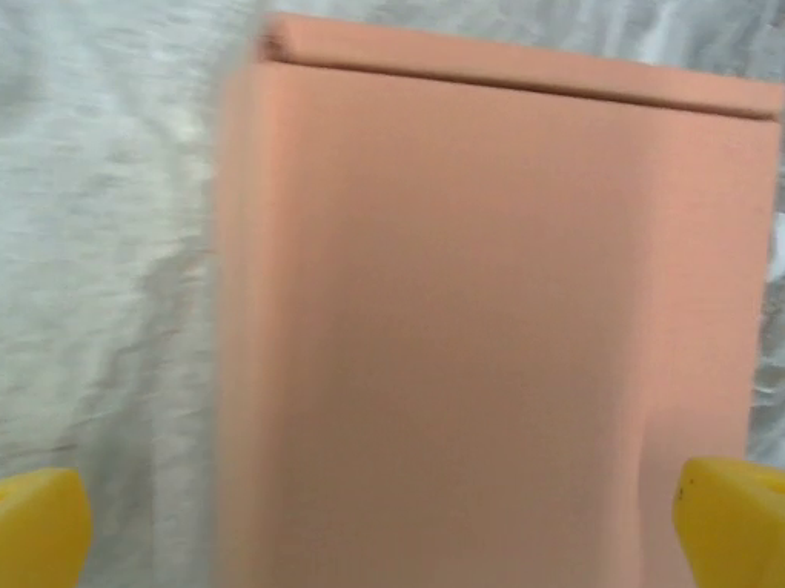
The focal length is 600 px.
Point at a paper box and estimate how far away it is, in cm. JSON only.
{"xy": [496, 341], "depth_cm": 9.7}
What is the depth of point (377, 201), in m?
0.087
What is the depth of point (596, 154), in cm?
9.8
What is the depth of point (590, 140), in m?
0.098
